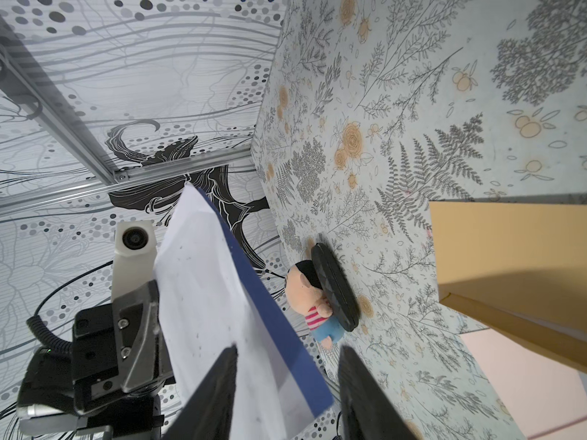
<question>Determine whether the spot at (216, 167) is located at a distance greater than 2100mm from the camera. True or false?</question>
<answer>False</answer>
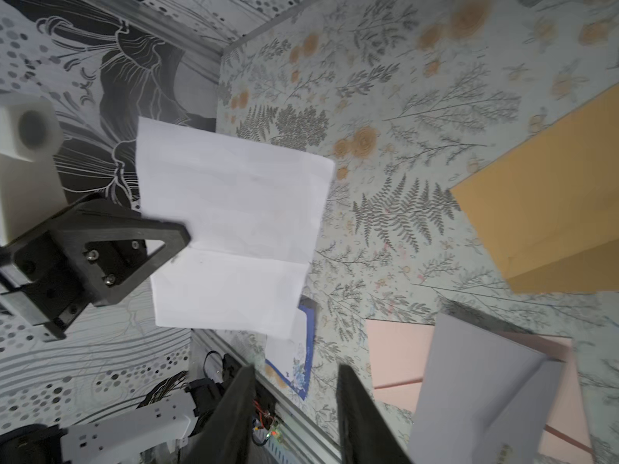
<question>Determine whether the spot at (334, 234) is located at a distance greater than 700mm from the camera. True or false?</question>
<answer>False</answer>
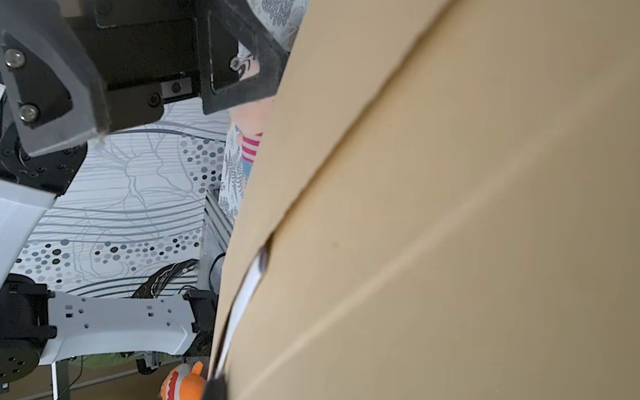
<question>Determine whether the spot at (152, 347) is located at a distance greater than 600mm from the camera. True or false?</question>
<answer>False</answer>
